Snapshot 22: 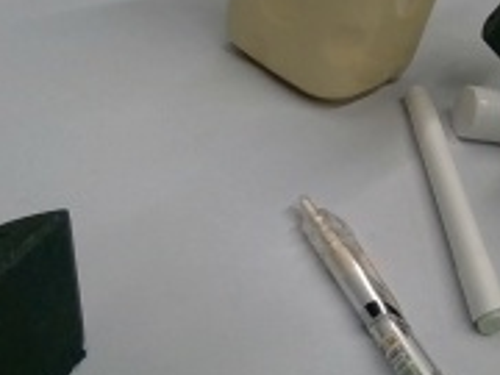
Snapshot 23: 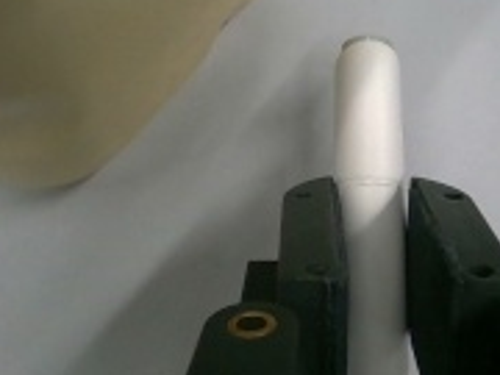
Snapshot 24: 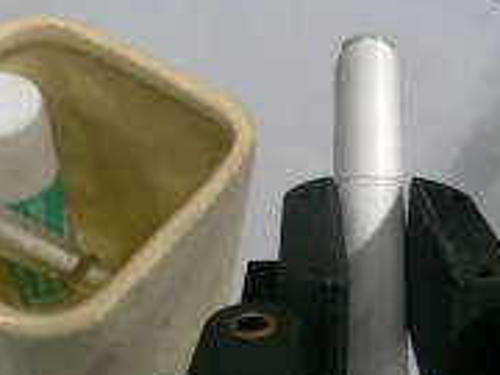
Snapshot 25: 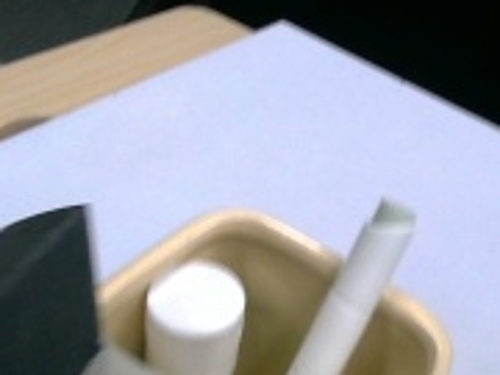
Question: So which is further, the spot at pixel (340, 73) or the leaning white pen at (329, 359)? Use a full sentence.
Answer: Looking at the spot at pixel (340, 73) and the leaning white pen at (329, 359), the one further back is the spot at pixel (340, 73).

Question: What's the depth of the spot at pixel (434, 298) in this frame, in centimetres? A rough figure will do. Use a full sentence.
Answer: The distance from the camera to the spot at pixel (434, 298) is 31 cm.

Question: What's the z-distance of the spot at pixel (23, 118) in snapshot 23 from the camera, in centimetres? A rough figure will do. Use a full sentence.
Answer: The spot at pixel (23, 118) in snapshot 23 has a depth from the camera of 9 cm.

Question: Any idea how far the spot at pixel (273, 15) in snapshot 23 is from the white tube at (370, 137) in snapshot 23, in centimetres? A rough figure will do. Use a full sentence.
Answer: The distance from the spot at pixel (273, 15) in snapshot 23 to the white tube at (370, 137) in snapshot 23 is 6 cm.

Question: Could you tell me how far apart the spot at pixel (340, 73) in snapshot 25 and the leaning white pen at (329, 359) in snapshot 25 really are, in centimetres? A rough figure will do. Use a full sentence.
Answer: From the spot at pixel (340, 73) in snapshot 25 to the leaning white pen at (329, 359) in snapshot 25 it is 36 cm.

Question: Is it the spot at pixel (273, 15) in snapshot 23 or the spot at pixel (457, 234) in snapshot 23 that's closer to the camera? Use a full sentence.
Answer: Of the spot at pixel (273, 15) in snapshot 23 and the spot at pixel (457, 234) in snapshot 23, nearest the camera position is the spot at pixel (457, 234) in snapshot 23.

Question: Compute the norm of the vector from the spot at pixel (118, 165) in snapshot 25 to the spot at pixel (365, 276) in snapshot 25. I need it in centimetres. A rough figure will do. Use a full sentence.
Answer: The straight-line distance between the spot at pixel (118, 165) in snapshot 25 and the spot at pixel (365, 276) in snapshot 25 is 23 cm.

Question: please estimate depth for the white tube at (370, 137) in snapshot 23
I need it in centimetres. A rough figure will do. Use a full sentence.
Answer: The estimated depth of the white tube at (370, 137) in snapshot 23 from the camera is 9 cm.

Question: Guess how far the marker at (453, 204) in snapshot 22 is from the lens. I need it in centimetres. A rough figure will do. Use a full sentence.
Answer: The camera is separated from the marker at (453, 204) in snapshot 22 by 23 cm.

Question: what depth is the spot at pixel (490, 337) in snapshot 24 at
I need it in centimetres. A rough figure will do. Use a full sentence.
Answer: The spot at pixel (490, 337) in snapshot 24 lies at roughly 7 cm from the camera.

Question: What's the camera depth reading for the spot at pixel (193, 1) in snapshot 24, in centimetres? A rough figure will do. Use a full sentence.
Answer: Looking through the camera, the spot at pixel (193, 1) in snapshot 24 is about 37 cm away.

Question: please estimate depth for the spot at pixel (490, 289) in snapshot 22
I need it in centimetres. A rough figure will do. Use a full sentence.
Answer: The estimated depth of the spot at pixel (490, 289) in snapshot 22 from the camera is 20 cm.

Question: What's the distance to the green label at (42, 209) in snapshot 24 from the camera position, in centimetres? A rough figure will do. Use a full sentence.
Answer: The green label at (42, 209) in snapshot 24 sits 18 cm from the camera.

